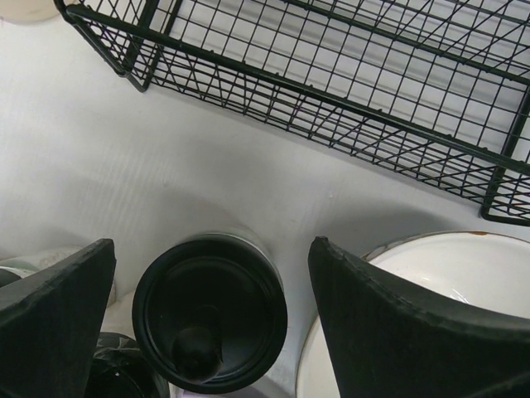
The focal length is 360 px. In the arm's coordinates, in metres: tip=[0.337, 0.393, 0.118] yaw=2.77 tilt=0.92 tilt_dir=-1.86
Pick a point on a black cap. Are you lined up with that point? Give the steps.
Black cap: pixel (208, 311)
Spot straight below the gripper: (211, 245)
Error right in the picture ≈ -0.001 m
Error up in the picture ≈ -0.026 m
Picture right, in the arm's axes = (cos(yaw), sin(yaw)) = (cos(2.77), sin(2.77)) = (-0.932, 0.363)
Picture up, in the arm's axes = (-sin(yaw), cos(yaw)) = (-0.363, -0.932)
Move = error right · picture right + error up · picture up = -0.001 · (-0.932, 0.363) + (-0.026) · (-0.363, -0.932) = (0.010, 0.024) m
New position = tip + move = (0.337, 0.393) + (0.010, 0.024) = (0.347, 0.417) m
Distance to move = √(0.010² + 0.024²) = 0.026 m
Lined up (within 0.02 m)? 0.026 ≥ 0.02, so no
